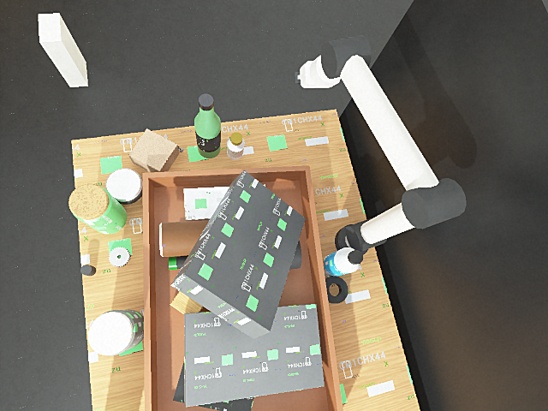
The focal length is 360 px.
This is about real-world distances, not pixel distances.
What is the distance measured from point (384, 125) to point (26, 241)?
1.767 meters

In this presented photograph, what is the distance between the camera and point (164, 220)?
2.870 feet

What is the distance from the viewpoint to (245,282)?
2.114 feet

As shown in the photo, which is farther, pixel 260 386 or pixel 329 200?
pixel 329 200

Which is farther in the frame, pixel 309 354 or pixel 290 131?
pixel 290 131

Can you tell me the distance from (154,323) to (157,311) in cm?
3.3

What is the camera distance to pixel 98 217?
723 millimetres

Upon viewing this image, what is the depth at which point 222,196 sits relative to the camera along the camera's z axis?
830 millimetres

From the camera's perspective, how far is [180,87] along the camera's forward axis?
202.0 cm

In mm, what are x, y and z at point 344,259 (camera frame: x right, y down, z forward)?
(154, 118, 776)

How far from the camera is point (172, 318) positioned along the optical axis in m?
0.817

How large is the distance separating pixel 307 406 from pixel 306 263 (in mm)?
323

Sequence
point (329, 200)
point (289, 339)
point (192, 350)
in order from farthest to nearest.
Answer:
point (329, 200), point (289, 339), point (192, 350)

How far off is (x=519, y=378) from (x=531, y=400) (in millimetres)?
32

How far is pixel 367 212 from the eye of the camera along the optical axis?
1.034 meters

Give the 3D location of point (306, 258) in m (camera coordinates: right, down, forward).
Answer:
(0.081, 0.133, 0.901)

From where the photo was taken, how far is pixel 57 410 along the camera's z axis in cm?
152.4

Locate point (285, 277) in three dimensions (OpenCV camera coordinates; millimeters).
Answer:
(23, 144, 707)

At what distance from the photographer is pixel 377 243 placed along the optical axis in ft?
2.662

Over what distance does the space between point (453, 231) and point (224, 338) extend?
1.644 ft

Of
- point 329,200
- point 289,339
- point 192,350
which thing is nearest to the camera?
point 192,350

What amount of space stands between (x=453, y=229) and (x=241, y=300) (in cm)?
42.4
